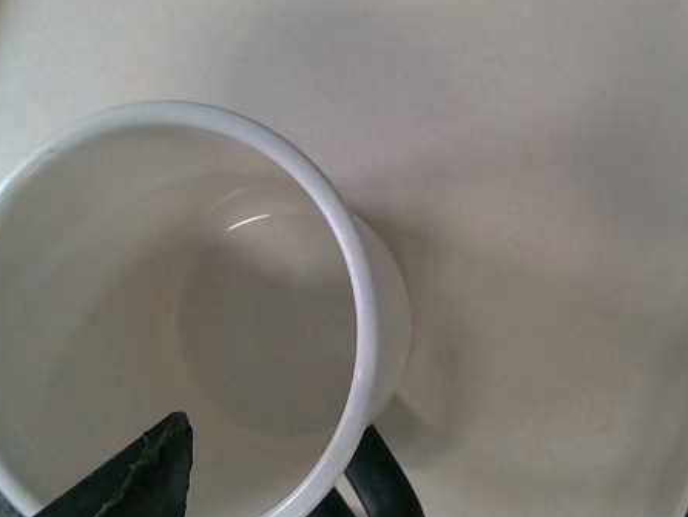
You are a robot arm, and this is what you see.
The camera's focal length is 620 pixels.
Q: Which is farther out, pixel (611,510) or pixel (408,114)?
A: Pixel (408,114).
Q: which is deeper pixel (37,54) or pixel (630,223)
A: Pixel (37,54).
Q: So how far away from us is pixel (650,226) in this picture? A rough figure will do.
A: 7 inches.
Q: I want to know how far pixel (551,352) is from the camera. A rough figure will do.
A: 7 inches.
